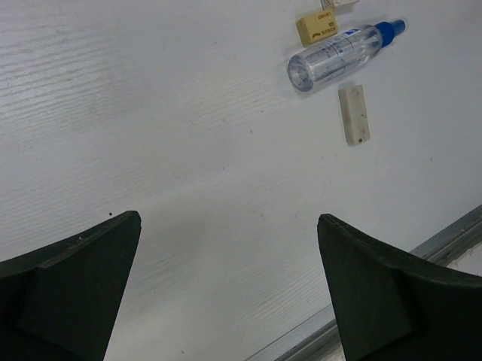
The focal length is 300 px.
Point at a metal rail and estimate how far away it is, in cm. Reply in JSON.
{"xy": [444, 241], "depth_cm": 36.8}
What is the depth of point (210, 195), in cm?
23.9
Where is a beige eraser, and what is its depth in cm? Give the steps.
Pixel: (315, 28)
Endpoints: (298, 33), (336, 21)
Apparent size = sqrt((336 - 298)**2 + (33 - 21)**2) = 40 px
True size ~ 3.6 cm
Distance = focal length * true size / apparent size = 300 * 3.6 / 40 = 27.0 cm
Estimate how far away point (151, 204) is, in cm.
22.1
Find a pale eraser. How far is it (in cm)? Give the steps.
Pixel: (354, 113)
Endpoints: (349, 85), (359, 144)
Apparent size = sqrt((359 - 349)**2 + (144 - 85)**2) = 60 px
True size ~ 5.6 cm
Distance = focal length * true size / apparent size = 300 * 5.6 / 60 = 28.0 cm
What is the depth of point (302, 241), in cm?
27.8
